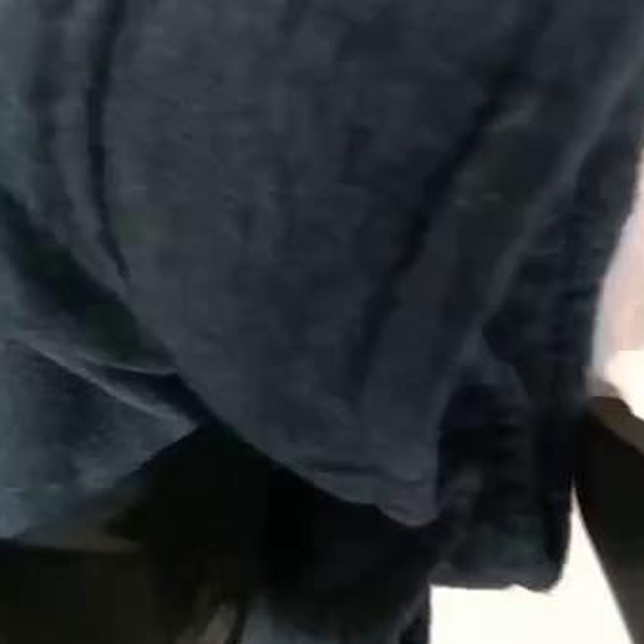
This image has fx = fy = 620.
Q1. I'm trying to aim at the dark garment located at (162,201) — tell me the sideways and up/down shift. Reply in plain English.
A1. The in-plane displacement between the gripper axis and the dark garment located at (162,201) amounts to 0.038 m to the left and 0.041 m up.

